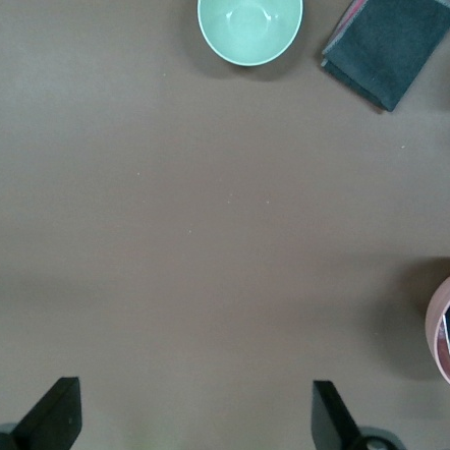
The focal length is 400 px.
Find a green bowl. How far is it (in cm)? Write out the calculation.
Pixel: (248, 33)
Edges: (203, 33), (296, 33)
Span in pixels = 296 - 203 = 93 px
True span ~ 11.2 cm
Distance = focal length * true span / span in pixels = 400 * 11.2 / 93 = 48.2 cm
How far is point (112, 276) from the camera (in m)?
0.589
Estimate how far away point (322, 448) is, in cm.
13.1
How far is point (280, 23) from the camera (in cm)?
48.0
